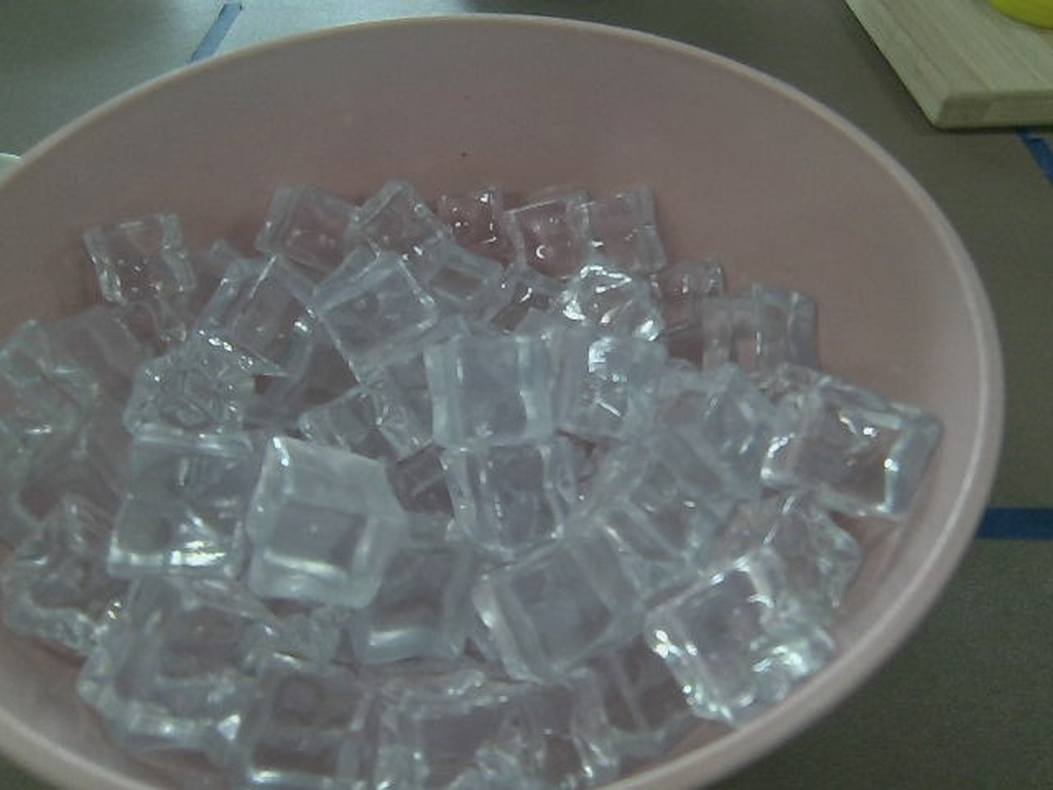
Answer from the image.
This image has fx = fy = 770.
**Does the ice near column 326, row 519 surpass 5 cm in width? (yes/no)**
No

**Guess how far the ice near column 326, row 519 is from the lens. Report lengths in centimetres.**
Looks like 13.0 cm.

